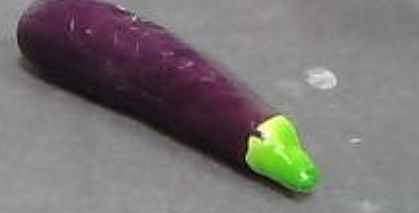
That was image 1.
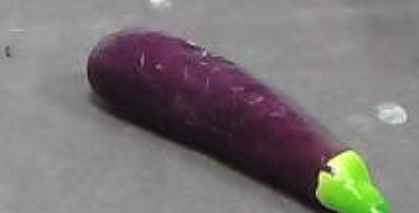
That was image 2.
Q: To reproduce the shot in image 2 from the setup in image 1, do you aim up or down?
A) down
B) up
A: B
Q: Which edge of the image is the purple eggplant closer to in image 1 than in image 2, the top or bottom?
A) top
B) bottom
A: A
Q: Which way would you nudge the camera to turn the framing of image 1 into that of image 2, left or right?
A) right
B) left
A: B
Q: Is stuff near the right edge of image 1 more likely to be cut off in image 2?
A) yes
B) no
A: A
